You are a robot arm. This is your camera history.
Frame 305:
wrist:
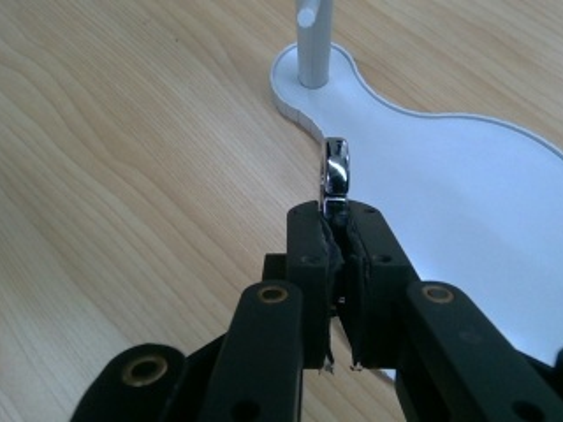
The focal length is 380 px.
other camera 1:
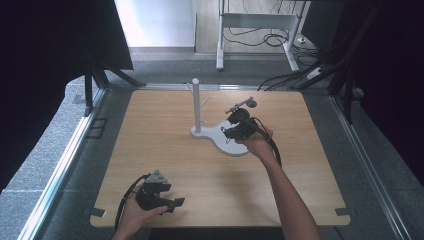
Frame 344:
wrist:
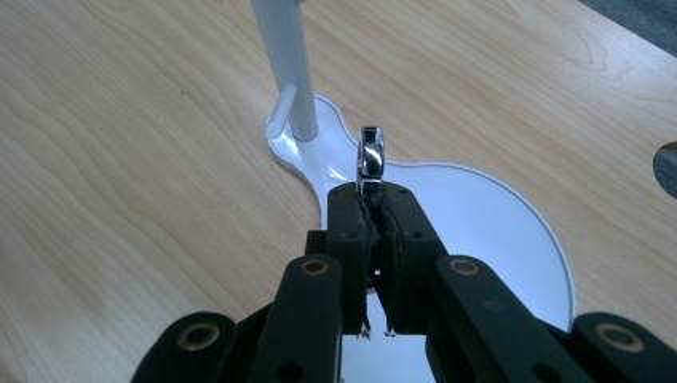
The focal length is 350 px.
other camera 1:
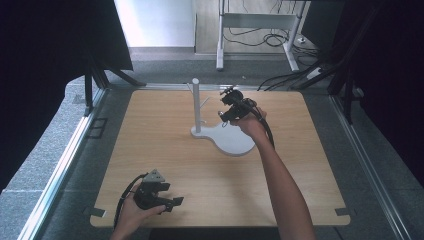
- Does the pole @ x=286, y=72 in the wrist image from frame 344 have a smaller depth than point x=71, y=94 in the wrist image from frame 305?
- Yep
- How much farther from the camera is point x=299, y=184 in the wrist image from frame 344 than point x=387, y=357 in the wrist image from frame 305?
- 180 millimeters
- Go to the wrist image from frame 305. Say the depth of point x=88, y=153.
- 264 millimeters
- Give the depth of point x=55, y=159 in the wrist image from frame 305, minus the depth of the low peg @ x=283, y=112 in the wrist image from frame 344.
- 97 millimeters
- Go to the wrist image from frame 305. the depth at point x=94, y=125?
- 271 millimeters
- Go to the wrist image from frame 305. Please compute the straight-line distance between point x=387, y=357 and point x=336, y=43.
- 250 millimeters
